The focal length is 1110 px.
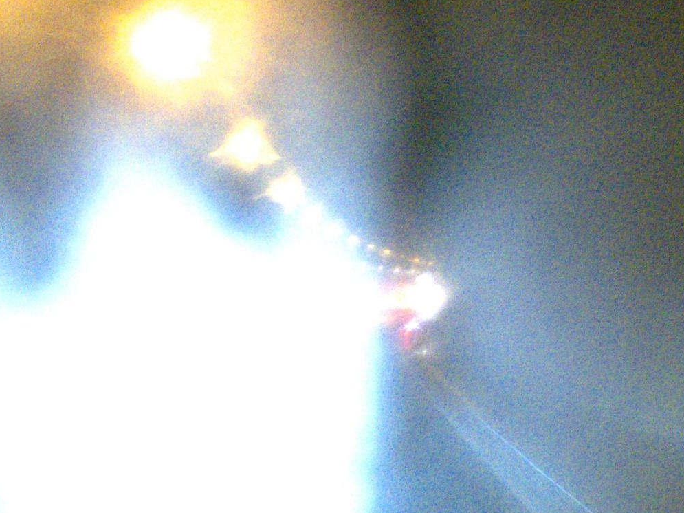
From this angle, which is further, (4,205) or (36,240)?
(36,240)

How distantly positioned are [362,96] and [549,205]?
5.14 m

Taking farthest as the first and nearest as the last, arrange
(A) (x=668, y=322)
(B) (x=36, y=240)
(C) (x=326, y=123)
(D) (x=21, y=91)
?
(B) (x=36, y=240) → (C) (x=326, y=123) → (D) (x=21, y=91) → (A) (x=668, y=322)

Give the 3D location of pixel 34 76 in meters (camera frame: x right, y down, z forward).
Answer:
(-5.16, -2.86, 18.65)

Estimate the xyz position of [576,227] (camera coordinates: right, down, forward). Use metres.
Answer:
(3.17, -0.36, 15.04)

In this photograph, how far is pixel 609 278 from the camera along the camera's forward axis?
13.4 metres

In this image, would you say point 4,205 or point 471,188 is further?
point 471,188

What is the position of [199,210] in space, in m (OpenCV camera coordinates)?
(-5.63, -1.72, 44.01)

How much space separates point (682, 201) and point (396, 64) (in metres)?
8.00

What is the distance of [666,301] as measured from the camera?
10.9 m

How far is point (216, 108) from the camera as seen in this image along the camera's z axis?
68.7 ft

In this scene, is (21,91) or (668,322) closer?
(668,322)

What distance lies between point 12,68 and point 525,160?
8.45 metres

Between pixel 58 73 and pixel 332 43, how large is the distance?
486 cm

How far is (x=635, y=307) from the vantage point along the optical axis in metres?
12.1

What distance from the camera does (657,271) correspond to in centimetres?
1132

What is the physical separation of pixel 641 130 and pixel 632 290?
185 cm

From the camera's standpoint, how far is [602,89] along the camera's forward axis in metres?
12.8

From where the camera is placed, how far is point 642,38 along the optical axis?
35.3 feet

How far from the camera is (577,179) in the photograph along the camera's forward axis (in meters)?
14.9

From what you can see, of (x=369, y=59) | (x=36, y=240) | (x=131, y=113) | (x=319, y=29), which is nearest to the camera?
(x=319, y=29)

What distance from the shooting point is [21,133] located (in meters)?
22.7

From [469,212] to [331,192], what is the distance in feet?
40.4
